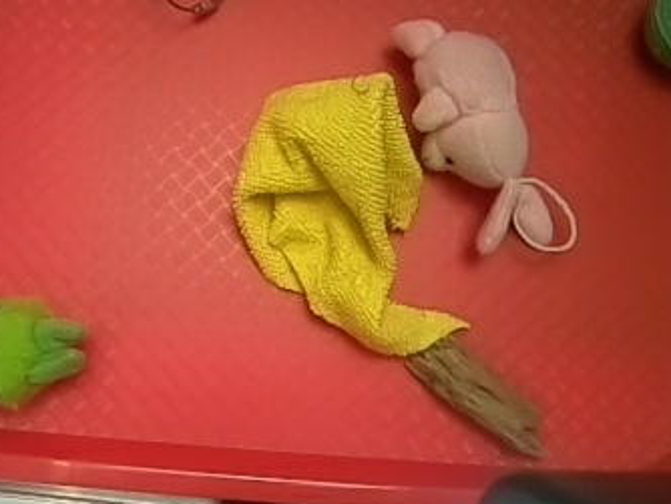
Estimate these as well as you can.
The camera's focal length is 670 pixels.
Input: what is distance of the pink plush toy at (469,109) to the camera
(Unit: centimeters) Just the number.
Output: 28
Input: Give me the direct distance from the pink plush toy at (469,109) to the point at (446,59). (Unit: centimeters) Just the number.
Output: 2
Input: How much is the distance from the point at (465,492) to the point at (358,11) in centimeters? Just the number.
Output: 21
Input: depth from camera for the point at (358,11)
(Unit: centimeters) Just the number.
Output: 31
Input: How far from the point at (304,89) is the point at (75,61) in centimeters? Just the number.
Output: 11
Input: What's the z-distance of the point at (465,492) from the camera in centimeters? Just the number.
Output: 27
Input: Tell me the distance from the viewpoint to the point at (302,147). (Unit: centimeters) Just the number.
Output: 25
